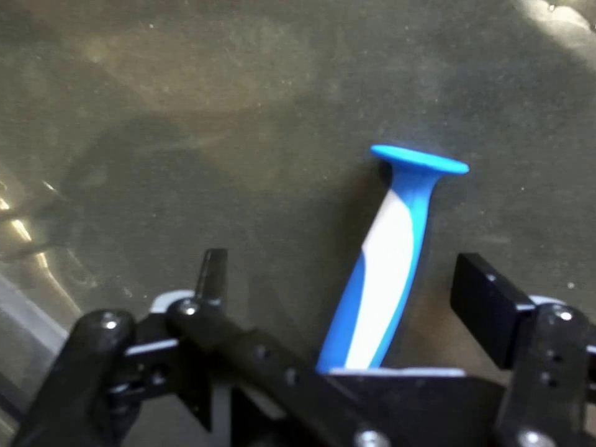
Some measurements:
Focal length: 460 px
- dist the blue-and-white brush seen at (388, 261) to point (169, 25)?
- 12 centimetres.
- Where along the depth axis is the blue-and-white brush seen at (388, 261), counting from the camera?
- 15 centimetres.
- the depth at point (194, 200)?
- 18 centimetres.
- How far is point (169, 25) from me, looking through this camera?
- 17 centimetres.
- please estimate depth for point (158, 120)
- 18 centimetres.
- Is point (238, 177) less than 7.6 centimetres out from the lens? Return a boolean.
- False
